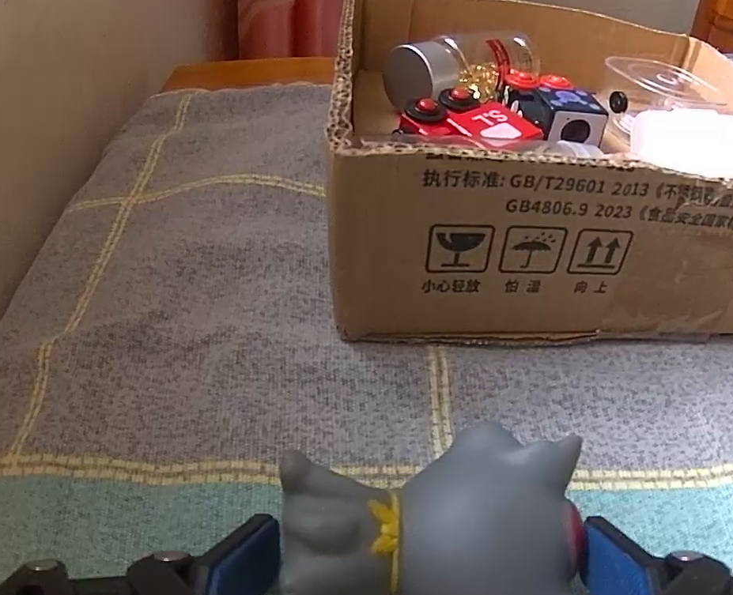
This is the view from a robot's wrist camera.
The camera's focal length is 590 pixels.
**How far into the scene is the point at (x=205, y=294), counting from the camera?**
225mm

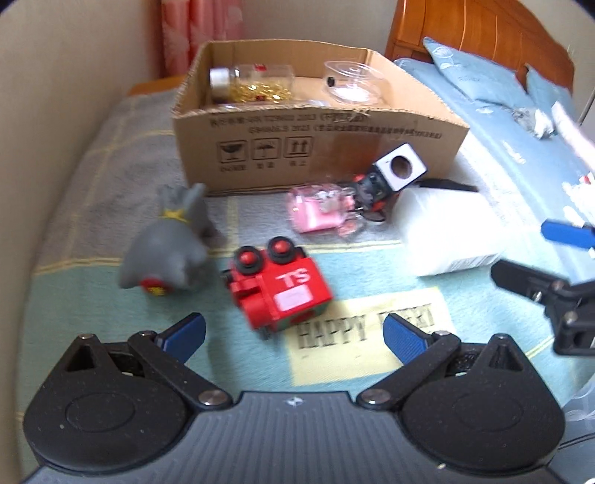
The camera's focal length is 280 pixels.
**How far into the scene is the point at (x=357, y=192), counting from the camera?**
196mm

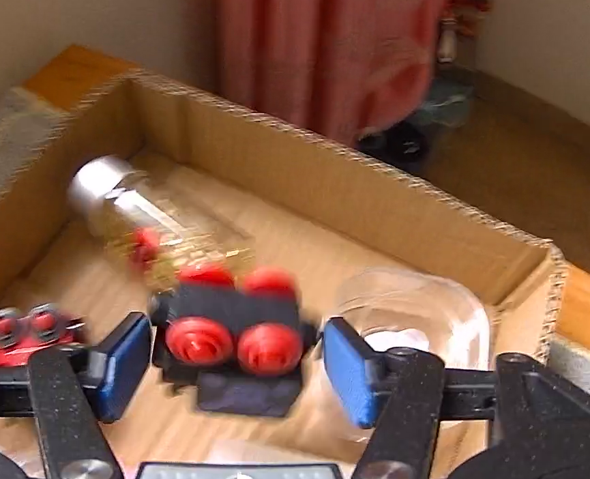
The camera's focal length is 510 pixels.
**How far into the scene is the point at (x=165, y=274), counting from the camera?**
227mm

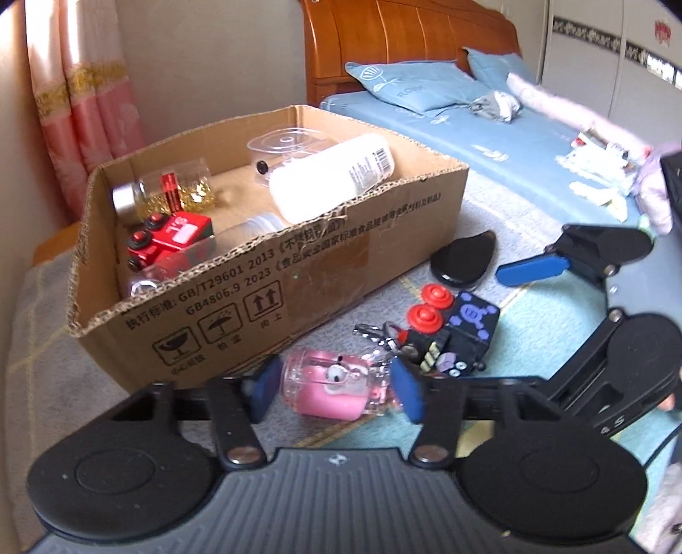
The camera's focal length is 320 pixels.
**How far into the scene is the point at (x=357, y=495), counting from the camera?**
49mm

